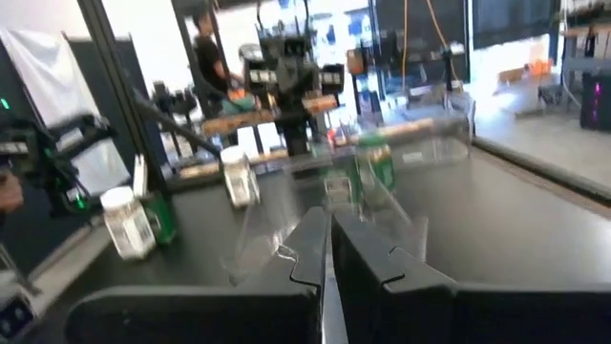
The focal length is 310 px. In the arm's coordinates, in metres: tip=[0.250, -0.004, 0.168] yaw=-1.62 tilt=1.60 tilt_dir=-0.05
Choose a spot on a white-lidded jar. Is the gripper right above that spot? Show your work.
White-lidded jar: pixel (126, 220)
Where the gripper would land: below the image
Gap right in the image ≈ -0.258 m
Gap up in the image ≈ 0.253 m
Image right, in the arm's axes = (cos(yaw), sin(yaw)) = (cos(-1.62), sin(-1.62)) = (-0.049, -0.999)
Image up, in the arm's axes = (-sin(yaw), cos(yaw)) = (0.999, -0.049)
Move = gap right × image right + gap up × image up = -0.258 × (-0.049, -0.999) + 0.253 × (0.999, -0.049) = (0.265, 0.245) m
Target = tip + move = (0.250, -0.004) + (0.265, 0.245) = (0.515, 0.241) m
Length of the move = √(0.265² + 0.245²) = 0.361 m
Lined up (within 0.02 m)? 0.361 ≥ 0.02, so no
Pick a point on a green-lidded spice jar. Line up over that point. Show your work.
Green-lidded spice jar: pixel (159, 214)
Where the gripper would land: below the image
Gap right in the image ≈ -0.237 m
Gap up in the image ≈ 0.292 m
Image right, in the arm's axes = (cos(yaw), sin(yaw)) = (cos(-1.62), sin(-1.62)) = (-0.049, -0.999)
Image up, in the arm's axes = (-sin(yaw), cos(yaw)) = (0.999, -0.049)
Move = gap right × image right + gap up × image up = -0.237 × (-0.049, -0.999) + 0.292 × (0.999, -0.049) = (0.303, 0.222) m
Target = tip + move = (0.250, -0.004) + (0.303, 0.222) = (0.553, 0.218) m
Length of the move = √(0.303² + 0.222²) = 0.376 m
Lined up already (within 0.02 m)? 0.376 ≥ 0.02, so no
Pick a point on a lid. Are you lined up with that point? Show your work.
Lid: pixel (117, 197)
Where the gripper would land: below the image
Gap right in the image ≈ -0.267 m
Gap up in the image ≈ 0.266 m
Image right, in the arm's axes = (cos(yaw), sin(yaw)) = (cos(-1.62), sin(-1.62)) = (-0.049, -0.999)
Image up, in the arm's axes = (-sin(yaw), cos(yaw)) = (0.999, -0.049)
Move = gap right × image right + gap up × image up = -0.267 × (-0.049, -0.999) + 0.266 × (0.999, -0.049) = (0.279, 0.254) m
Target = tip + move = (0.250, -0.004) + (0.279, 0.254) = (0.529, 0.250) m
Length of the move = √(0.279² + 0.254²) = 0.377 m
Lined up (within 0.02 m)? 0.377 ≥ 0.02, so no
